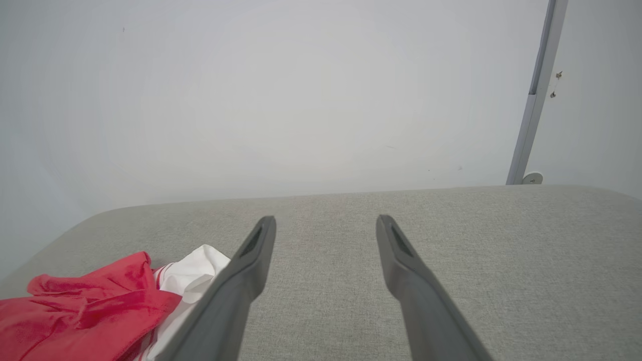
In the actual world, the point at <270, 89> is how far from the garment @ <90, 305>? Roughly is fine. about 17 inches
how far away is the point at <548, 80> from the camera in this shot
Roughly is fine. about 19 inches
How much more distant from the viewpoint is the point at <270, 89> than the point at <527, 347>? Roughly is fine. about 12 inches
